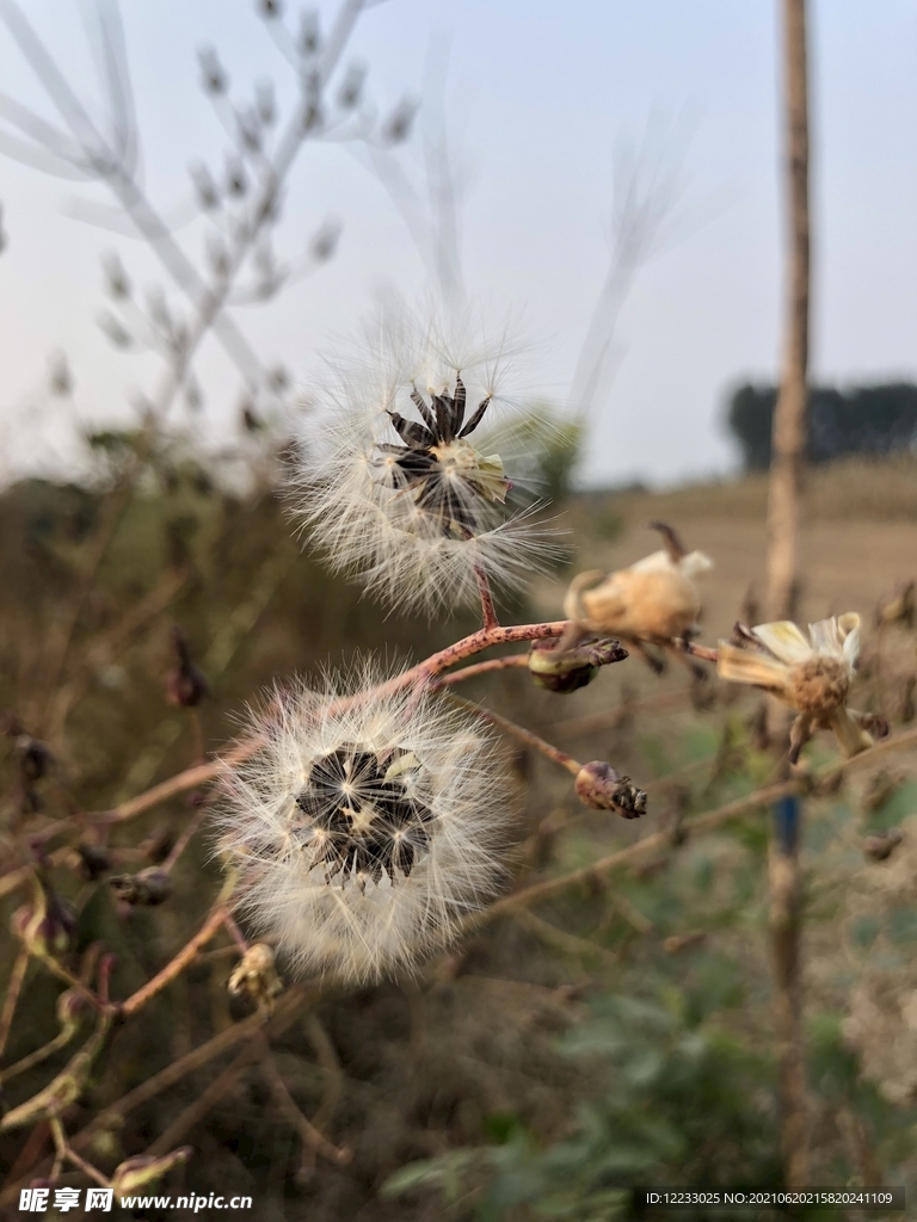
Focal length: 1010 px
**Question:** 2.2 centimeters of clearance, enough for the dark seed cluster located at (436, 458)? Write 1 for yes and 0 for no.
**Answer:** 1

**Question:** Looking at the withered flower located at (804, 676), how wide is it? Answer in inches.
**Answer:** roughly 0.5 inches

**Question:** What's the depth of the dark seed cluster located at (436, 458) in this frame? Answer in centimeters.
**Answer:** roughly 8.6 centimeters

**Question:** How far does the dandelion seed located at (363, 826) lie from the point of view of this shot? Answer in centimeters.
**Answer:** roughly 8.5 centimeters

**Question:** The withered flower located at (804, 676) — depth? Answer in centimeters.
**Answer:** roughly 7.2 centimeters

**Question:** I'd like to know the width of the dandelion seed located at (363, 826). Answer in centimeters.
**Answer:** roughly 2.4 centimeters

